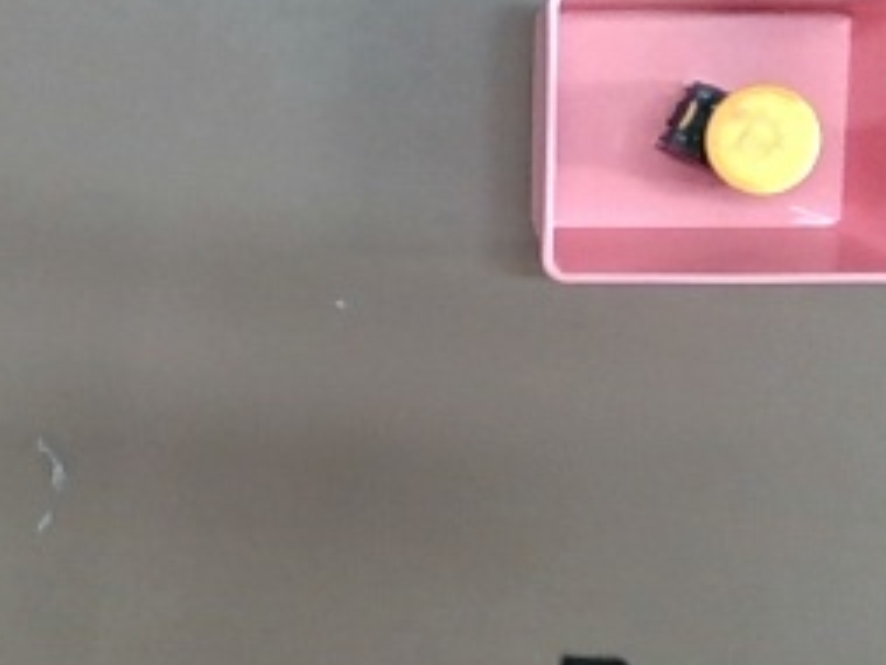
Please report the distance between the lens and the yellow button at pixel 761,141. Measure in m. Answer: 0.475m
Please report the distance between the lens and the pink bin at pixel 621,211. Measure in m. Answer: 0.561m
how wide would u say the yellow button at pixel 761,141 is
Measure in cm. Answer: 4.0cm
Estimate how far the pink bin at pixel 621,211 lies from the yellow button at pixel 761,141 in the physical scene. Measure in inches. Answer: 3.7in
